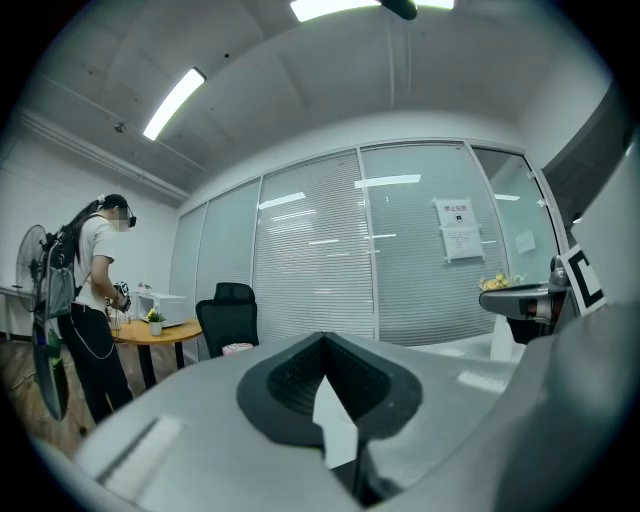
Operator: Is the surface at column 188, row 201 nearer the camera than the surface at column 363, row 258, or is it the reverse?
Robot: surface at column 363, row 258
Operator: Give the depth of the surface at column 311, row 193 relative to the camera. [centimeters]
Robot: 129.5
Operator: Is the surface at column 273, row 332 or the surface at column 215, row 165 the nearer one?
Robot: surface at column 273, row 332
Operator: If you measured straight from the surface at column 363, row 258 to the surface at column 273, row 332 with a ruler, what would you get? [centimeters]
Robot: 95.6
